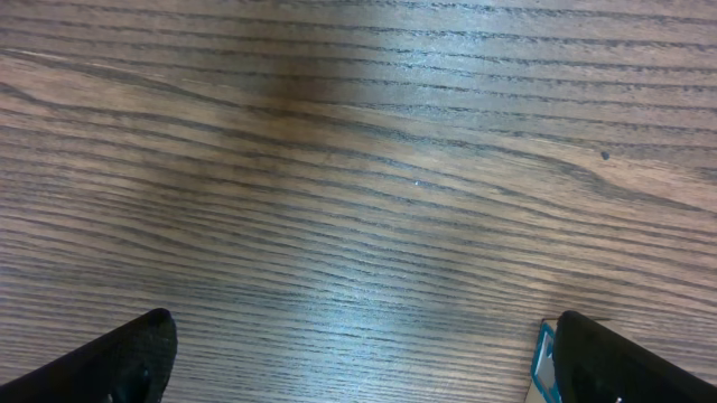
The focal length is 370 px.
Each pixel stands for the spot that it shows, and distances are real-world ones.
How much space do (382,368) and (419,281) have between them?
1.71 inches

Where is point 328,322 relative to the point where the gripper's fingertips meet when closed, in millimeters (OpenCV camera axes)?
(-11, 15, 50)

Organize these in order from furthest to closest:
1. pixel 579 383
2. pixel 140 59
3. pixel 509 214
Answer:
pixel 509 214, pixel 140 59, pixel 579 383

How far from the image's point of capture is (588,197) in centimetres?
13.5

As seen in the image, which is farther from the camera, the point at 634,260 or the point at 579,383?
the point at 634,260

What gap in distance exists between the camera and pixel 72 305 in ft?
0.455

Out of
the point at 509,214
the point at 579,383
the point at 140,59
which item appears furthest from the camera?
the point at 509,214

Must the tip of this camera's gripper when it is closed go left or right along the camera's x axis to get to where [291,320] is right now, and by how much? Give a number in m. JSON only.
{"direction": "left", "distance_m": 0.026}

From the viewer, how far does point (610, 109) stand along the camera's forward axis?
126 millimetres

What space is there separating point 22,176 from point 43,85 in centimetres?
3.3

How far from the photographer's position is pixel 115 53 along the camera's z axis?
0.114 m

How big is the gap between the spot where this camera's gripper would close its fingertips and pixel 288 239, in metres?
0.051

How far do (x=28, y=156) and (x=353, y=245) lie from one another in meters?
0.115

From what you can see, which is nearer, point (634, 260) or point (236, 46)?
point (236, 46)

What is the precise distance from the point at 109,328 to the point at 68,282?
0.023 m

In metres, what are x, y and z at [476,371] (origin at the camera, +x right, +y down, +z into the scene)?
(0.050, 0.073, 0.156)

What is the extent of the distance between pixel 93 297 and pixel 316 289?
0.085 m

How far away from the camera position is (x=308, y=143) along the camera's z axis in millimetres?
125

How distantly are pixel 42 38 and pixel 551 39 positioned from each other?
16.2 centimetres

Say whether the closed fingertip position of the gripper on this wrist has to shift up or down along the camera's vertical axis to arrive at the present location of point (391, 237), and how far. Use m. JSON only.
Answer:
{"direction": "up", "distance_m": 0.020}

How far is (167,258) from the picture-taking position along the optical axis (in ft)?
0.443

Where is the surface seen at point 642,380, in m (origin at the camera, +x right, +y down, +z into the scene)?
(0.050, 0.031, 0.063)

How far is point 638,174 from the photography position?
0.133 meters

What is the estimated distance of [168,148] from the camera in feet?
0.405

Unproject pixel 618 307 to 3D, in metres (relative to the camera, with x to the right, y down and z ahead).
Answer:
(0.108, 0.044, 0.149)

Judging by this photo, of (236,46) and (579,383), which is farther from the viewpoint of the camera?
(236,46)

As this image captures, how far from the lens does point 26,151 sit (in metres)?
0.122
